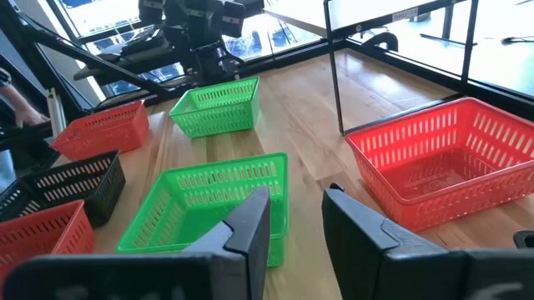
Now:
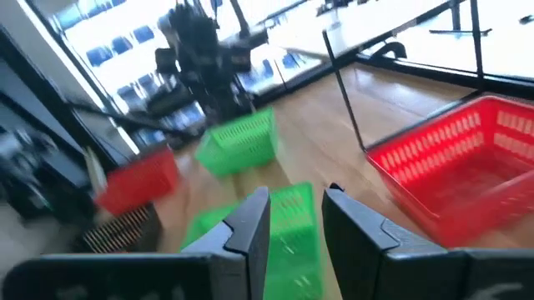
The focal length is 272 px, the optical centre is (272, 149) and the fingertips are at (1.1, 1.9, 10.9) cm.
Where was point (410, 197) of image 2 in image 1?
[382, 182]
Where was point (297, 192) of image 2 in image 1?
[271, 163]
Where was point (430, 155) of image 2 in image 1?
[405, 146]
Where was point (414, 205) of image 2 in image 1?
[385, 189]
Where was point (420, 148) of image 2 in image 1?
[398, 138]
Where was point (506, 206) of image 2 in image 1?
[468, 200]
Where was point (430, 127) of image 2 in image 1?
[411, 119]
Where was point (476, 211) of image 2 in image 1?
[440, 200]
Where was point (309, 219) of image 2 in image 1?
[281, 189]
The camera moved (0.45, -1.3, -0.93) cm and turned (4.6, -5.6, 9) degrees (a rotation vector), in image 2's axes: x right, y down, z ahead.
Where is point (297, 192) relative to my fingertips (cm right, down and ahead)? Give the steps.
Match in image 1: (271, 163)
Lens distortion: small
Without the rotation = (271, 163) rotated by (-4.6, 5.6, -9) degrees = (302, 183)
Disparity in y = 183 - 192 = -9 px, too small to triangulate
Estimated depth ~ 30.2 cm
Right of the camera = (x - centre x) * depth / focal length = (297 - 272) * 30.2 / 272 = 2.8 cm
Down from the camera = (y - centre y) * depth / focal length = (192 - 149) * 30.2 / 272 = 4.8 cm
From the fingertips = (right, down, depth) - fingertips = (2.8, 4.8, 30.2) - (1.1, 1.9, 10.9) = (1.7, 2.9, 19.3) cm
Is that point where the fingertips would close? no
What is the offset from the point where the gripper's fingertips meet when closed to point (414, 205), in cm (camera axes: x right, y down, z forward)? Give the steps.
Match in image 1: (385, 189)
Lens distortion: small
Without the rotation = (385, 189) rotated by (-4.6, 5.6, -9) degrees = (426, 192)
Disparity in y = 192 - 205 = -13 px
Pixels from centre = 192 - 149 = 43 px
Depth = (focal length * move down - pixels from centre * move ahead) / disparity = (272 * (-1.3) - 43 * (-0.93)) / (-13) = (-353.6 - (-39.99)) / (-13) = -313.61 / (-13) = 24.1 cm
Right of the camera ~ 12.7 cm
Down from the camera ~ 5.0 cm
From the fingertips = (right, down, depth) - fingertips = (12.7, 5.0, 24.1) - (1.1, 1.9, 10.9) = (11.6, 3.1, 13.2) cm
Is that point where the fingertips would close? no
